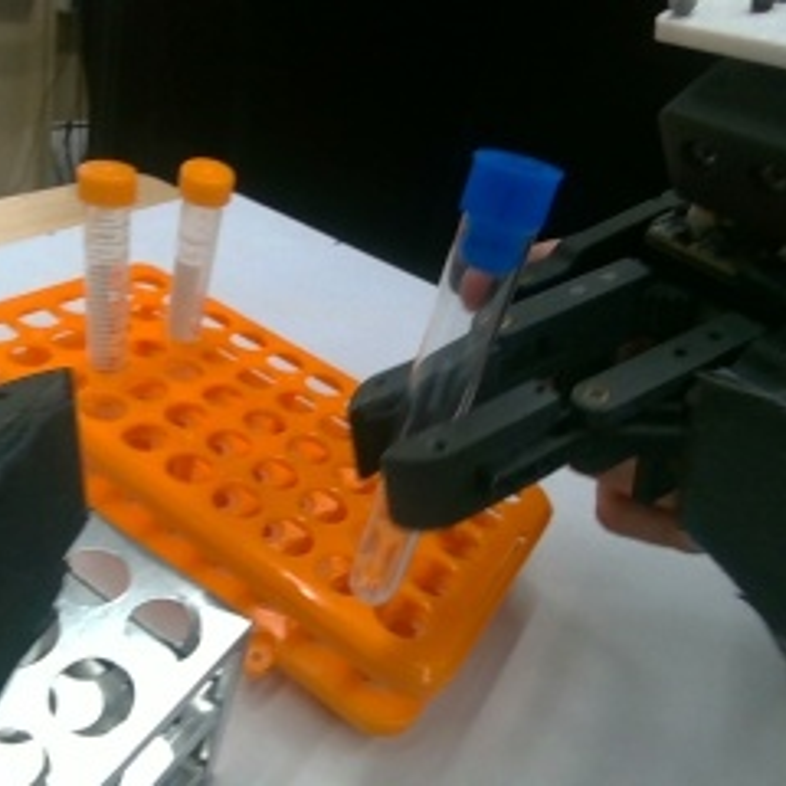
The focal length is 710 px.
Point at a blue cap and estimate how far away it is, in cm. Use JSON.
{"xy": [512, 181], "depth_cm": 12.6}
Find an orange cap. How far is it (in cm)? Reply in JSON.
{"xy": [204, 175], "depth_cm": 27.7}
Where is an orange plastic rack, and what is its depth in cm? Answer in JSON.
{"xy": [224, 483], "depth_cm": 25.4}
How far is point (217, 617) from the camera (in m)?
0.178
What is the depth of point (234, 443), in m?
0.280
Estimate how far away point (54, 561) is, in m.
0.094
